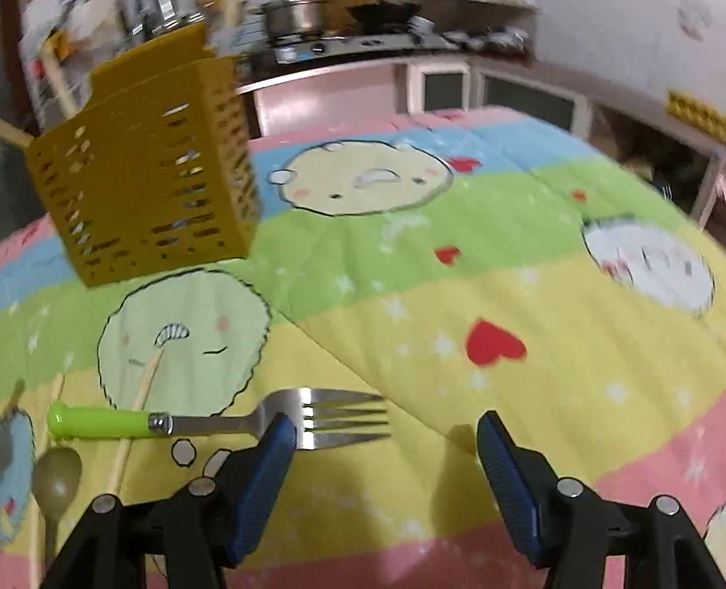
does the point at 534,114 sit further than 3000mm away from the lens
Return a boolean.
False
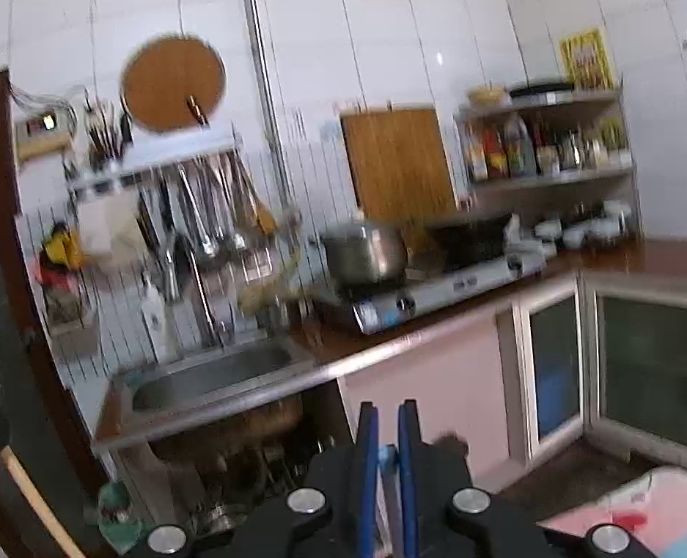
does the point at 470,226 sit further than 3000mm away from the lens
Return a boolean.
False
